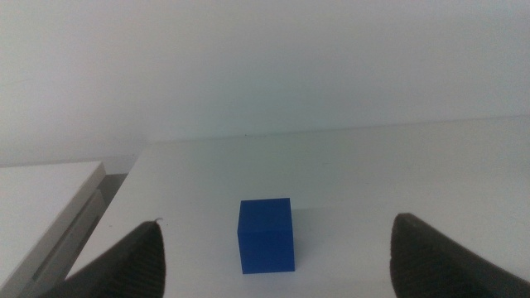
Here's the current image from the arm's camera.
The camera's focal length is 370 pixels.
### Still short of the blue cube after the jaws advance 10 centimetres straight ahead?
Yes.

### To get my fingers lined up with the blue cube, which way and how far do I move sideways? Use cm.
Measured sideways from the fingers, the position of the blue cube is 0.2 centimetres left.

